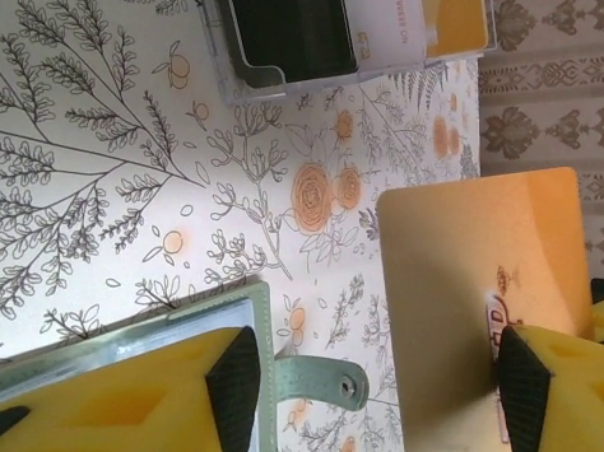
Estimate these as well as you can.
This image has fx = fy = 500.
[INFO] Wrist camera up/down from the tool axis toward the tan card at column 482, row 255: up
[INFO] the tan card at column 482, row 255 left or right of hand: right
[INFO] tool tip to the tan card at column 482, row 255 along axis: 0.009 m
